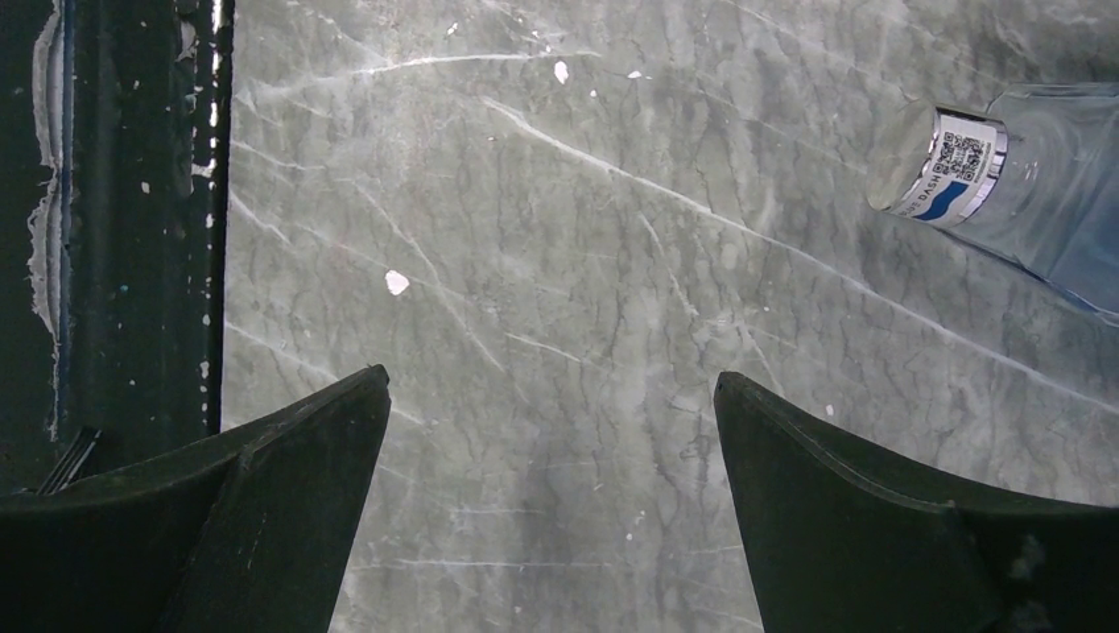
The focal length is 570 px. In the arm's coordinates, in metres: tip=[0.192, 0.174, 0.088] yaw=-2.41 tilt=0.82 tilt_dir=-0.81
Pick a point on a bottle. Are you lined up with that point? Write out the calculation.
Bottle: at (1004, 174)
Going straight down, the gripper lands at: (563, 350)
Error right in the image ≈ 0.124 m
Error up in the image ≈ 0.057 m
Image right, in the arm's axes = (cos(yaw), sin(yaw)) = (cos(-2.41), sin(-2.41)) = (-0.744, -0.668)
Image up, in the arm's axes = (-sin(yaw), cos(yaw)) = (0.668, -0.744)
Move = error right × image right + error up × image up = 0.124 × (-0.744, -0.668) + 0.057 × (0.668, -0.744) = (-0.054, -0.125) m
Target = tip + move = (0.192, 0.174) + (-0.054, -0.125) = (0.138, 0.049) m
Distance to move = √((-0.054)² + (-0.125)²) = 0.136 m
Lined up (within 0.02 m)? 0.136 ≥ 0.02, so no
